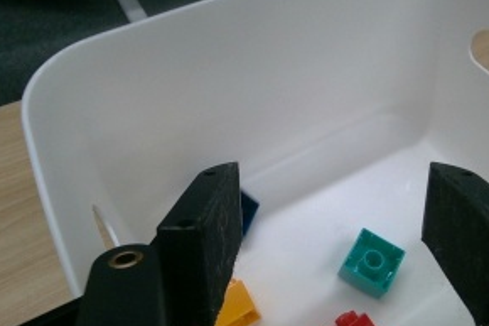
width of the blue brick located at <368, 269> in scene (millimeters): 32
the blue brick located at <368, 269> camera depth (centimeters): 23.4
